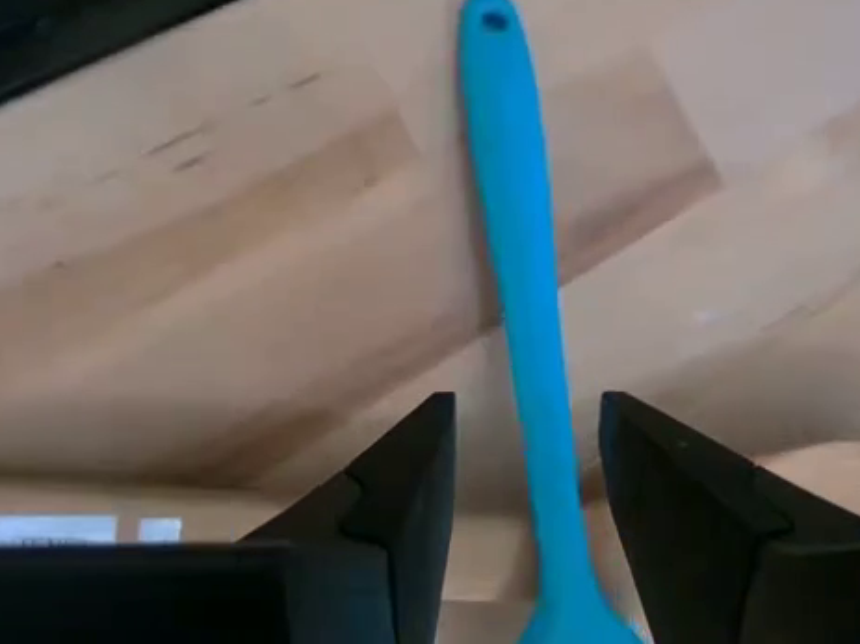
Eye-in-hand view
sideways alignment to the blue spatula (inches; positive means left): -0.4
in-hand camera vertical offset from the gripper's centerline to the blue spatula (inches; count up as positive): -2.0
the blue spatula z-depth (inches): 5.0
